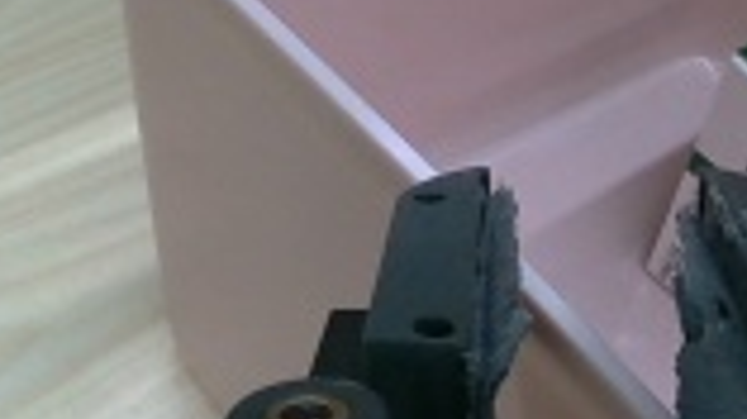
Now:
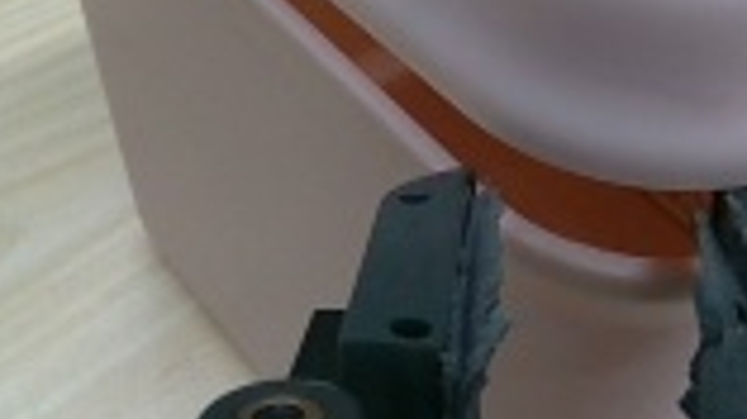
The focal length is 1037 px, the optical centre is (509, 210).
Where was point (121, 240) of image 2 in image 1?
[145, 347]
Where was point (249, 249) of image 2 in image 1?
hidden
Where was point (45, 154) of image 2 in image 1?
[64, 246]
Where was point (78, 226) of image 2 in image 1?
[98, 329]
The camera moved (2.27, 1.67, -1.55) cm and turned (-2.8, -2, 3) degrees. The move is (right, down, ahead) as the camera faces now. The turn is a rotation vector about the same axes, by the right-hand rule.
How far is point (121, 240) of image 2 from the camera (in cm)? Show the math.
In image 1: (145, 347)
Lens distortion: small
Without the rotation = (145, 347) rotated by (2.8, 2, -3) degrees = (193, 312)
Parallax in x = 193 - 121 = 72 px
Pixels from centre = 193 - 509 = -316 px
Depth = (focal length * move right - pixels from centre * move ahead) / parallax = (1037 * 2.27 - (-316) * (-1.55)) / 72 = (2353.99 - 489.8) / 72 = 1864.19 / 72 = 25.9 cm
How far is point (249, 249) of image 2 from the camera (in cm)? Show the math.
In image 1: hidden, so can't triangulate
Depth by eye ≈ 19.4 cm
